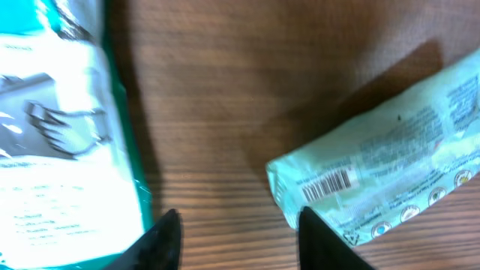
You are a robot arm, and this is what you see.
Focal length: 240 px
In which direction, rightward or leftward from the camera, would a sideways sweep of the small barcode located at 334,182 bring it into contact with the wipes pack located at 76,217? Leftward.
Mirror this picture across its horizontal midline: is the green packet located at 376,171 now right or left of centre? Right.
Suppose a robot must pull the green packet located at 376,171, not push it, so it ends up further off-centre in the image. Which side of the green packet located at 376,171 should the gripper hold, left or right? Right.
From the camera's angle, does the wipes pack located at 76,217 head right if it's pushed away from the small barcode located at 334,182? No.
